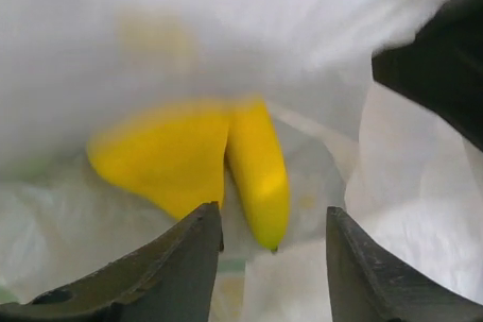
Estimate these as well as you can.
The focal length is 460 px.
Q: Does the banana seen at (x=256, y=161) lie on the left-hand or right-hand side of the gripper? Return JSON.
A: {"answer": "left"}
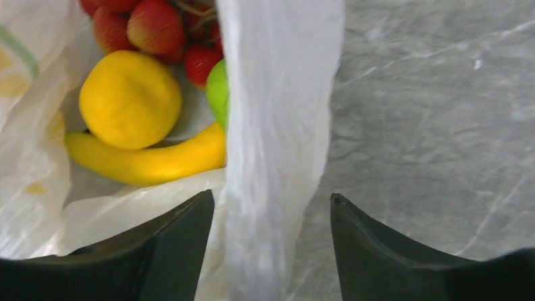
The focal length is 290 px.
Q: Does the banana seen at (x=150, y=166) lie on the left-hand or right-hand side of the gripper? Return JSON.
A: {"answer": "left"}
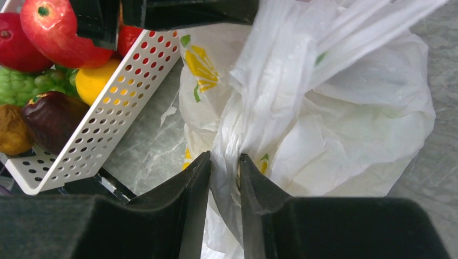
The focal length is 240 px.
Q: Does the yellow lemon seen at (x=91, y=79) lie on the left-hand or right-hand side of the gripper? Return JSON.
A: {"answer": "left"}
